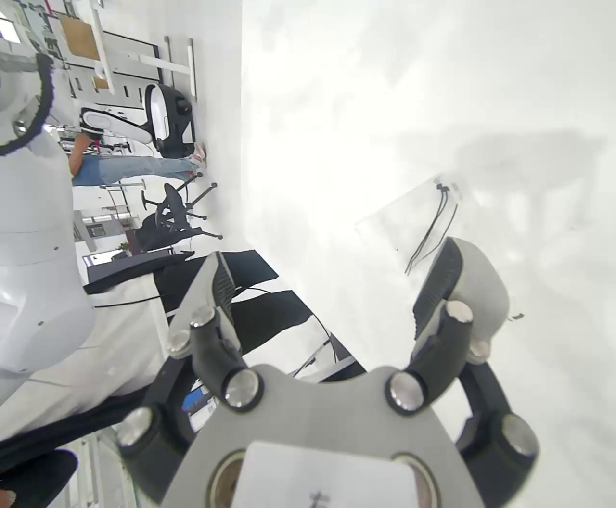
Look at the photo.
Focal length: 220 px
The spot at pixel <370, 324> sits 291 mm from the camera.
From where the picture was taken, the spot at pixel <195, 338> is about 71 mm away.
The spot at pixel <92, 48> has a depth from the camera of 1750 mm.
